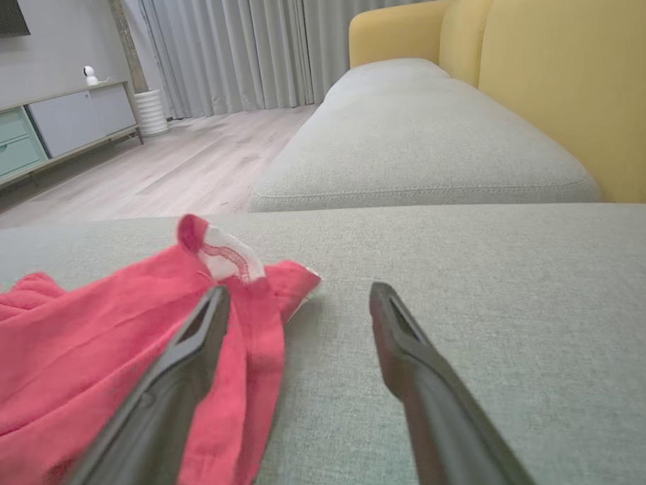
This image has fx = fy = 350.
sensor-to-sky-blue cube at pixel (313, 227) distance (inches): Not visible.
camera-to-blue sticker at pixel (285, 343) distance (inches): Not visible.
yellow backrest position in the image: (619, 90)
